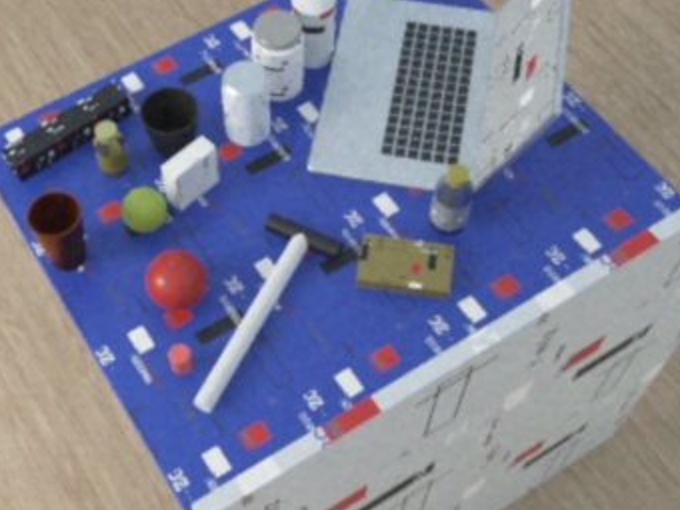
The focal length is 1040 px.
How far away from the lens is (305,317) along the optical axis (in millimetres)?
1393

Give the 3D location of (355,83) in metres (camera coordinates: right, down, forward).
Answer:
(0.022, -0.262, 1.585)

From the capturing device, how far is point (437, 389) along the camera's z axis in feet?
3.66

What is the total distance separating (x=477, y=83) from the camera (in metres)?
1.59

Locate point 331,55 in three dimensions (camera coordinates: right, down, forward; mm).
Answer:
(-14, -310, 1613)

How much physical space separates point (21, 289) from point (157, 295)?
960 mm

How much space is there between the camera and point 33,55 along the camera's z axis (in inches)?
99.30

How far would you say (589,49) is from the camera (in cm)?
258.9

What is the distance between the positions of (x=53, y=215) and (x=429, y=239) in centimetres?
51.8

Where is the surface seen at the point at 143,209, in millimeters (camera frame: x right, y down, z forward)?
(-269, -63, 1404)

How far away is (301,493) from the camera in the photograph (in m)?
1.12

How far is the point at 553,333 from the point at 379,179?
0.39 metres

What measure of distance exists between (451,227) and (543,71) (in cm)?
23.9

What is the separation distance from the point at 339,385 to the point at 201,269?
0.767 ft

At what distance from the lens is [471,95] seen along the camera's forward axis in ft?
5.18

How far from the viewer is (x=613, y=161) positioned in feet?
5.06

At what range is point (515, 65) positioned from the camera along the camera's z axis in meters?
1.50

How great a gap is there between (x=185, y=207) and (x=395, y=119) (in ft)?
1.11
